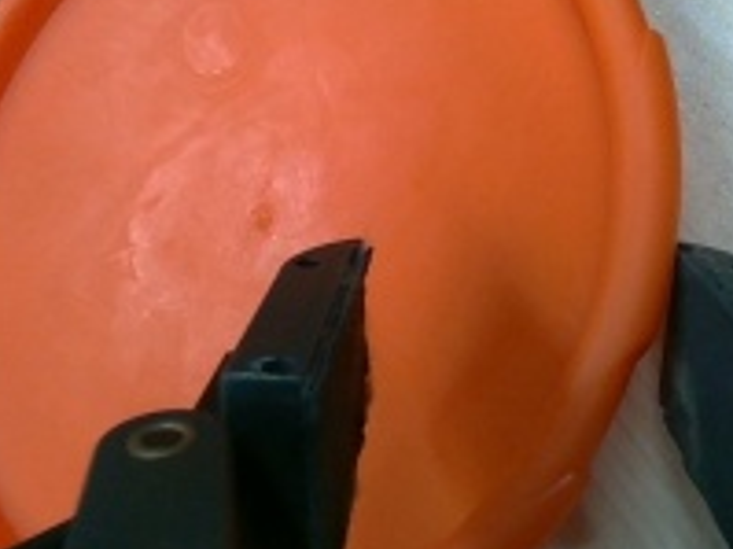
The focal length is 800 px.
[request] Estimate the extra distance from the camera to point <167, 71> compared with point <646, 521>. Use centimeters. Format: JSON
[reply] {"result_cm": 4.0}
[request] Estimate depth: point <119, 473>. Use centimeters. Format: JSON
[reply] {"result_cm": 6.6}
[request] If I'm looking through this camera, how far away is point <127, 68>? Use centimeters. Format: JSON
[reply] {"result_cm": 15.4}
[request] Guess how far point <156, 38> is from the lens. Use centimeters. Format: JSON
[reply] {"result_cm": 15.1}
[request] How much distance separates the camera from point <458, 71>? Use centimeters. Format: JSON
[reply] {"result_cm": 12.3}
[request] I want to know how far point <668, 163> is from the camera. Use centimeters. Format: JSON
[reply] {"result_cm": 9.9}
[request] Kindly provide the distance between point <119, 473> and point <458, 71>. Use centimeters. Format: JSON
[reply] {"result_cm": 8.2}
